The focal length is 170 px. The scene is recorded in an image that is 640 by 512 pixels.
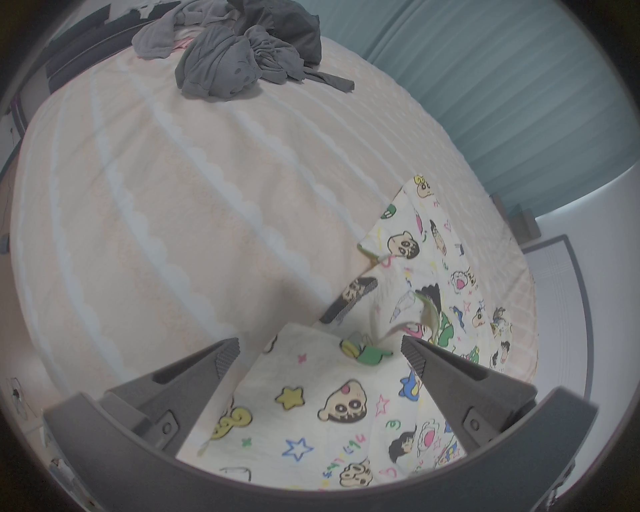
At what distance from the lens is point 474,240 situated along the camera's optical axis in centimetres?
35.9

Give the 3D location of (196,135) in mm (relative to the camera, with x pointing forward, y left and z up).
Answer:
(133, 128, 127)

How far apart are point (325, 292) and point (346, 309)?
24 millimetres

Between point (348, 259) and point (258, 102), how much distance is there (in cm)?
24.1

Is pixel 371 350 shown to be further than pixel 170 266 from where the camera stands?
Yes

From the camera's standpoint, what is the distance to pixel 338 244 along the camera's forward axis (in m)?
0.166

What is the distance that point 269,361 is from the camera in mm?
110

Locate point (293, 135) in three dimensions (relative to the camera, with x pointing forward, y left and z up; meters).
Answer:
(0.184, 0.032, 0.148)

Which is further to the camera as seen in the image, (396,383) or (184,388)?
(396,383)

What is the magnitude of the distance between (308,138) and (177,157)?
0.153 m

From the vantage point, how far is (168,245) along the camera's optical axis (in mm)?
104

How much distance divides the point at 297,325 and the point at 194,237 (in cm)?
10.5

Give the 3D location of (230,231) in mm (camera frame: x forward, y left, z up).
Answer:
(127, 71, 20)

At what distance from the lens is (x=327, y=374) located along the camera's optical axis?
117 millimetres

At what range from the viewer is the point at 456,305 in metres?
0.231

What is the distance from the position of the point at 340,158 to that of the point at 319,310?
0.188 m

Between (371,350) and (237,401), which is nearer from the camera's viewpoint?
(237,401)

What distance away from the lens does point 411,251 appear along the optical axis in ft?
0.665

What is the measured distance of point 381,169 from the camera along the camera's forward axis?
241 mm

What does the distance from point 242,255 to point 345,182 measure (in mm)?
144

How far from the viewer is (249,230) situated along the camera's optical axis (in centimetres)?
13.4

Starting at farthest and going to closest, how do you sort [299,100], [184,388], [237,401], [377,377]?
[299,100]
[377,377]
[237,401]
[184,388]

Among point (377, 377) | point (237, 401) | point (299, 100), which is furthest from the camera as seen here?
point (299, 100)
